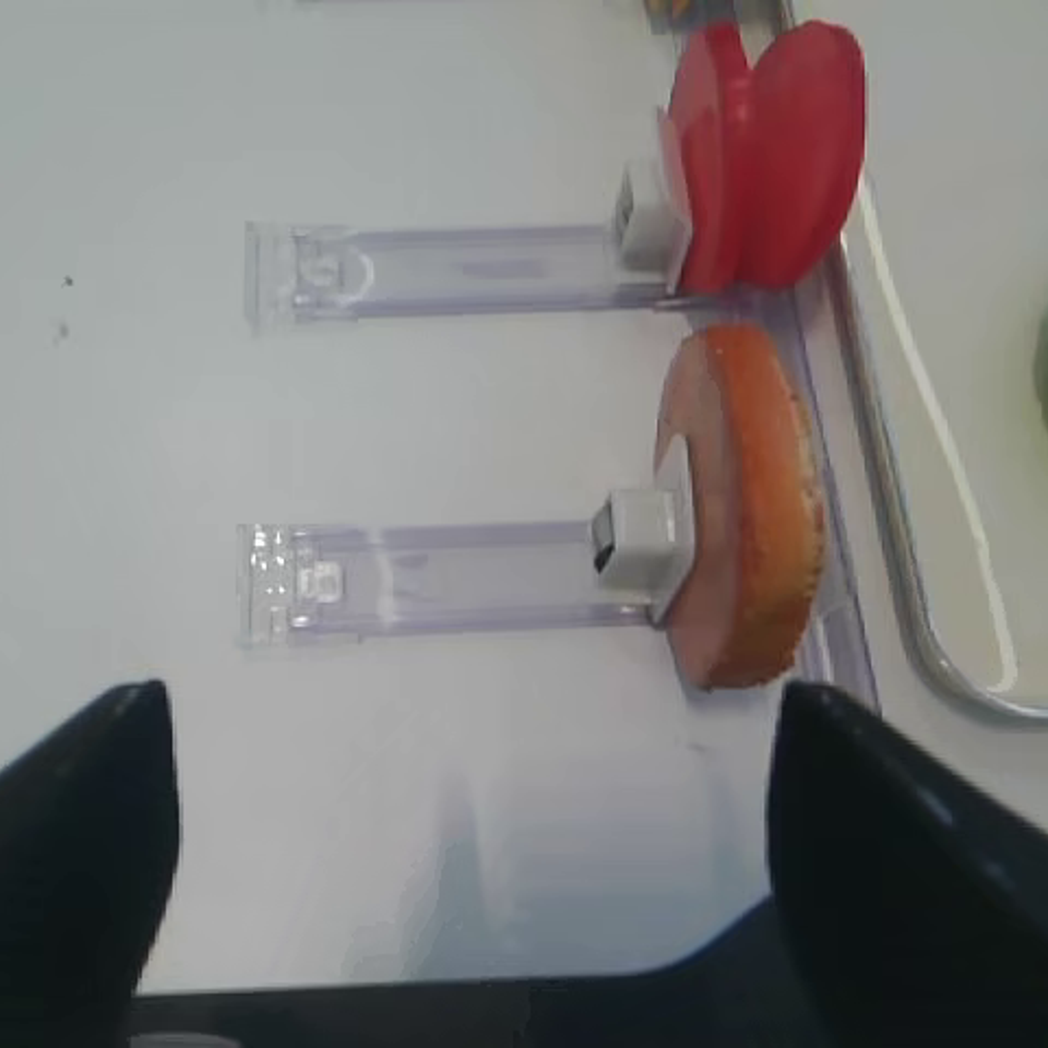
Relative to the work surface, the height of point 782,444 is 10 cm.
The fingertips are 19 cm off the work surface.
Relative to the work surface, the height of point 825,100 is 8 cm.
